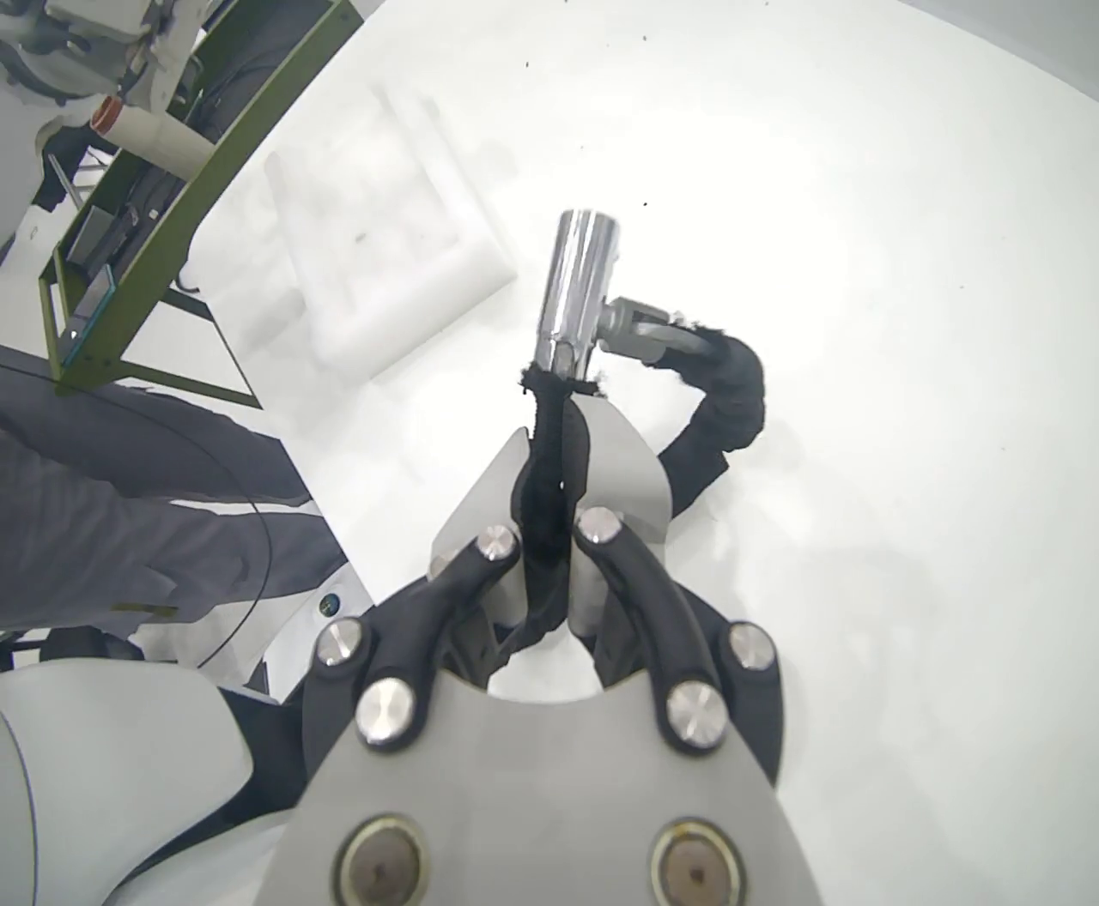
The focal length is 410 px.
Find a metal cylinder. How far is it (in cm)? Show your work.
Pixel: (589, 240)
Opposite edges: (560, 375), (593, 211)
Apparent span = √((593 - 560)² + (375 - 211)²) = 167 px
True span ≈ 4.9 cm
Distance from the camera = focal length × true span / apparent span = 410 × 4.9 / 167 = 12.0 cm
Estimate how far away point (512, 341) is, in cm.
31.3
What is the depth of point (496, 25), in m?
0.375
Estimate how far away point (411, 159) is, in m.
0.351
